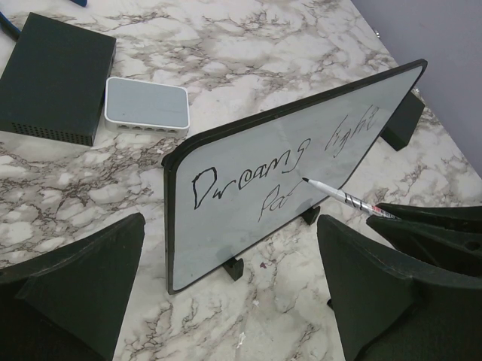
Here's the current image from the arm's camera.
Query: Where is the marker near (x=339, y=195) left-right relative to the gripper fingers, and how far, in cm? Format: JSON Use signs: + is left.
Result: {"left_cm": -9.8}
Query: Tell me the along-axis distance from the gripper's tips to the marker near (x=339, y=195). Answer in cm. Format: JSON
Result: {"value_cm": 9.0}
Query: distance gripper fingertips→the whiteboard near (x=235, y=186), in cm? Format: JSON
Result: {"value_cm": 6.9}
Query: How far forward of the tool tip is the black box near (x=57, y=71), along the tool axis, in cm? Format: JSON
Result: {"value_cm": 24.0}
